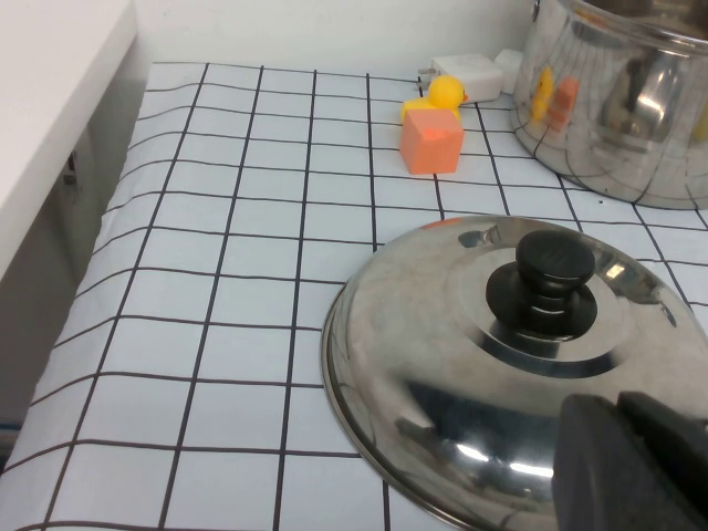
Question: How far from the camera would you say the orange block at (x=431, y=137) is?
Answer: 48.1 cm

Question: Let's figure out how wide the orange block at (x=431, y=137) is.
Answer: 4.7 cm

